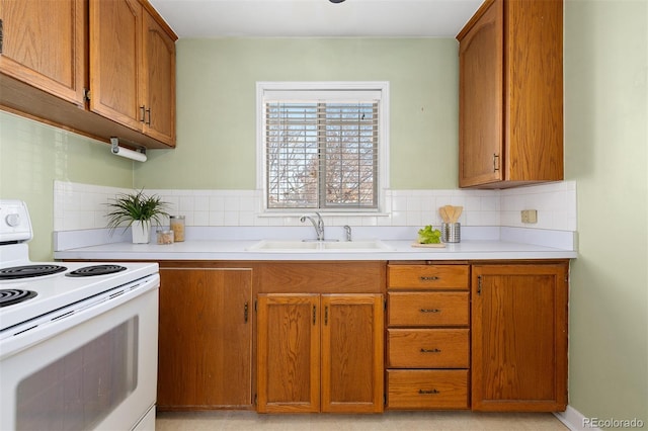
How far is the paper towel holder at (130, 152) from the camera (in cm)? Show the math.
Edge pixels: (110, 140), (147, 160)
Physical size ~ 25.3 cm
Size in pixels = sqrt((147 - 110)**2 + (160 - 140)**2) = 42 px
Focal length ~ 350 px
Depth = focal length * physical size / size in pixels = 350 * 25.3 / 42 = 210.8 cm
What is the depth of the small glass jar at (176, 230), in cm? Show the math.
Edge pixels: (177, 215), (177, 242)
Physical size ~ 18.0 cm
Size in pixels = 242 - 215 = 27 px
Depth = focal length * physical size / size in pixels = 350 * 18.0 / 27 = 233.3 cm
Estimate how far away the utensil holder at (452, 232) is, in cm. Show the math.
Edge pixels: (450, 223), (450, 243)
Physical size ~ 13.6 cm
Size in pixels = 243 - 223 = 20 px
Depth = focal length * physical size / size in pixels = 350 * 13.6 / 20 = 238.0 cm
